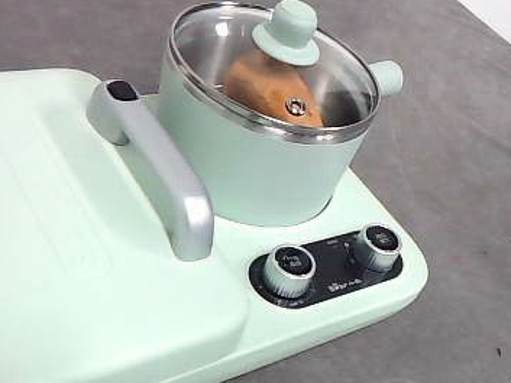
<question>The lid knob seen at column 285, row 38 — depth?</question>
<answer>about 17.5in</answer>
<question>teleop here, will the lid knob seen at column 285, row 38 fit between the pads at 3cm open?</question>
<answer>no</answer>
